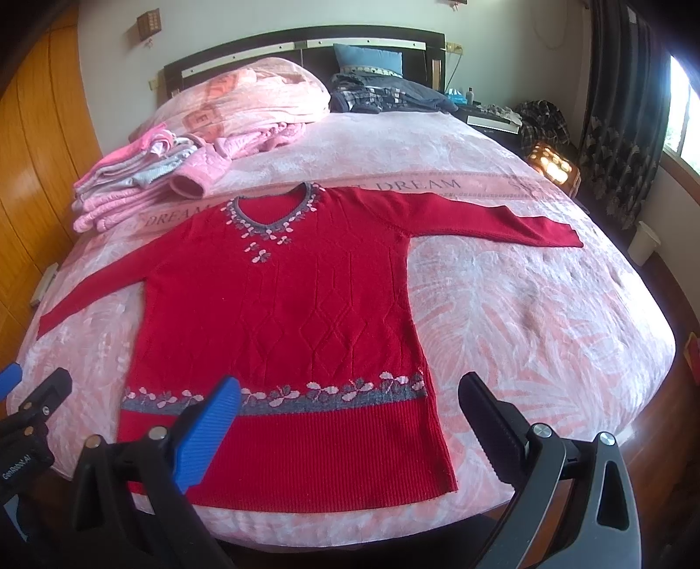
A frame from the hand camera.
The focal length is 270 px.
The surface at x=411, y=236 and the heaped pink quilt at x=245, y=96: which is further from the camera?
The heaped pink quilt at x=245, y=96
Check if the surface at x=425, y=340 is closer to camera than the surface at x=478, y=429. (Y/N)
N
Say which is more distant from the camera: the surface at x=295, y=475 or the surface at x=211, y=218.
The surface at x=211, y=218
